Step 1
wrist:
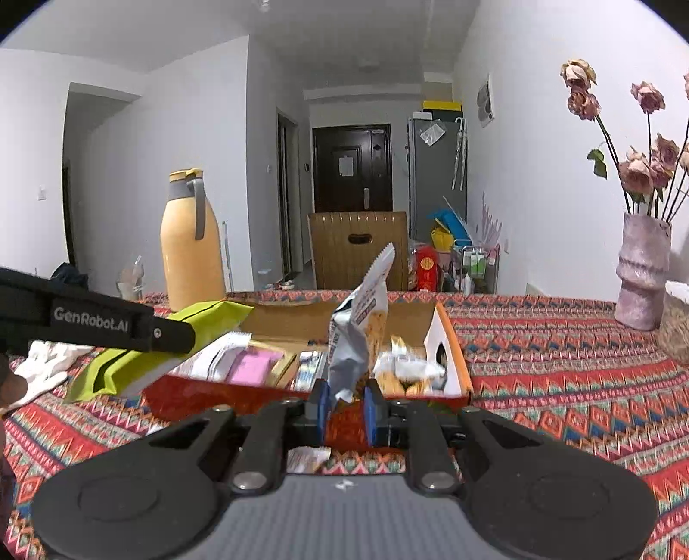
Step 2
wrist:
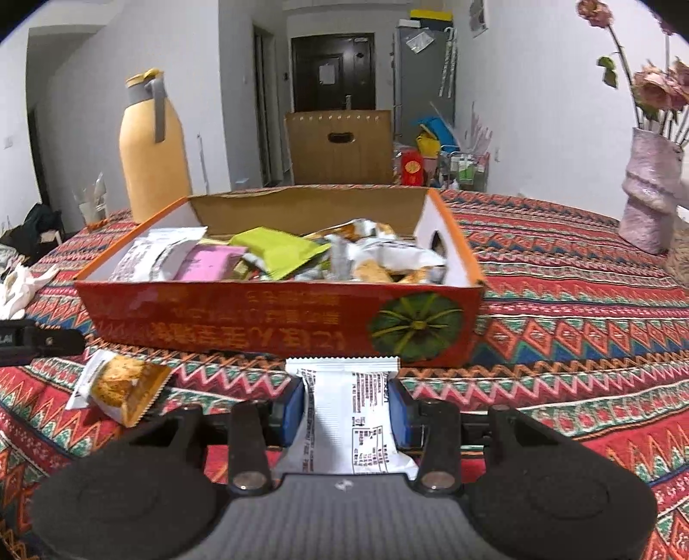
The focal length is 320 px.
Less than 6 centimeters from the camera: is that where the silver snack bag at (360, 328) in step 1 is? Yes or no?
no

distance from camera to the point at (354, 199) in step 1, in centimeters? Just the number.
464

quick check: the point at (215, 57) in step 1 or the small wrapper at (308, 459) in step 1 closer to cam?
small wrapper at (308, 459) in step 1

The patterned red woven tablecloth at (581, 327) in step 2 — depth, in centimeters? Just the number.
24

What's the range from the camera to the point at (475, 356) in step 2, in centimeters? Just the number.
22

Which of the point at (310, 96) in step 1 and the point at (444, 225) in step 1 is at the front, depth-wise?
point at (444, 225) in step 1

